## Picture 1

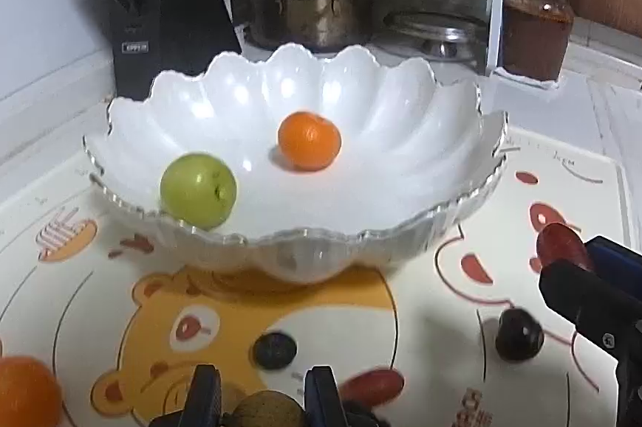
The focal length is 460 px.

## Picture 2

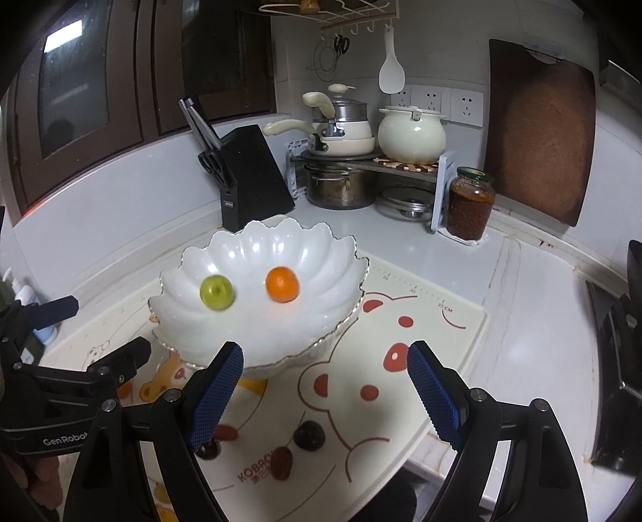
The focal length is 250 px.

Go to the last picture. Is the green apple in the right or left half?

left

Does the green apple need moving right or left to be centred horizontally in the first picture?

right

